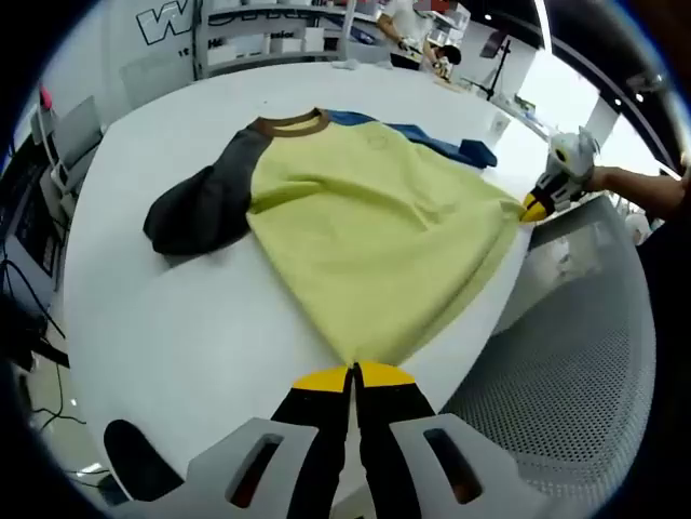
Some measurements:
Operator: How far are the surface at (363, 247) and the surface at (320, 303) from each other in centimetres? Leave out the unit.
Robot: 6.8
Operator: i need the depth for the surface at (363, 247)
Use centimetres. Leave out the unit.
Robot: 21.2
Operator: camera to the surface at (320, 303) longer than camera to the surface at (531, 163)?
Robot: no
